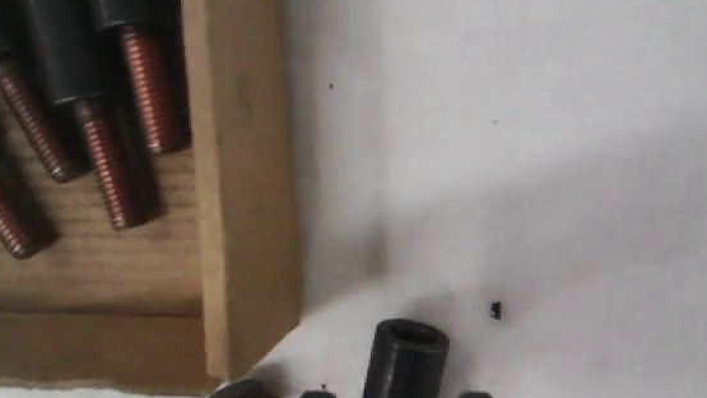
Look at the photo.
Question: What would the copper-coloured hex-head bolt at <94, 112> measure tip to tip, in millimetres?
Answer: 32 mm

Question: I want to know how far the shallow brown cardboard box is from the camera. Use millimetres.
Answer: 170 mm

